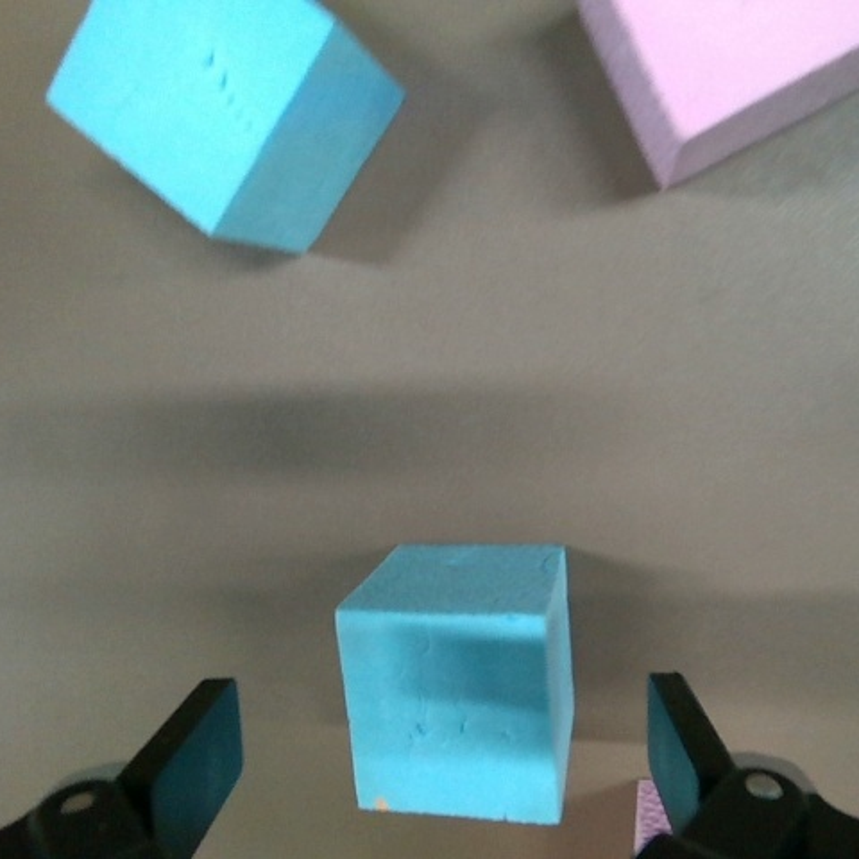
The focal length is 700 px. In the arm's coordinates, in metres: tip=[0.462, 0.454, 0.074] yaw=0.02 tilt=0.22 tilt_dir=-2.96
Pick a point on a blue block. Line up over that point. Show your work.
Blue block: pixel (453, 634)
Spot straight below the gripper: (465, 646)
Gap right in the picture: about -0.003 m
Gap up in the picture: about 0.003 m
Picture right, in the arm's axes = (cos(yaw), sin(yaw)) = (cos(0.02), sin(0.02)) = (1.000, 0.020)
Picture up, in the arm's axes = (-sin(yaw), cos(yaw)) = (-0.020, 1.000)
Move = gap right * picture right + gap up * picture up = -0.003 * (1.000, 0.020) + 0.003 * (-0.020, 1.000) = (-0.003, 0.003) m
Goal = tip + move = (0.462, 0.454) + (-0.003, 0.003) = (0.459, 0.457) m
Distance to move = sqrt((-0.003)^2 + 0.003^2) = 0.004 m
Already lined up (within 0.02 m)? 0.004 < 0.02, so yes
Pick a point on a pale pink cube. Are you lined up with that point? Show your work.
Pale pink cube: pixel (711, 76)
Spot straight below the gripper: (465, 646)
Gap right in the picture: about 0.059 m
Gap up in the picture: about 0.137 m
Picture right, in the arm's axes = (cos(yaw), sin(yaw)) = (cos(0.02), sin(0.02)) = (1.000, 0.020)
Picture up, in the arm's axes = (-sin(yaw), cos(yaw)) = (-0.020, 1.000)
Move = gap right * picture right + gap up * picture up = 0.059 * (1.000, 0.020) + 0.137 * (-0.020, 1.000) = (0.056, 0.138) m
Goal = tip + move = (0.462, 0.454) + (0.056, 0.138) = (0.518, 0.592) m
Distance to move = sqrt(0.056^2 + 0.138^2) = 0.149 m
Lined up (within 0.02 m)? 0.149 >= 0.02, so no
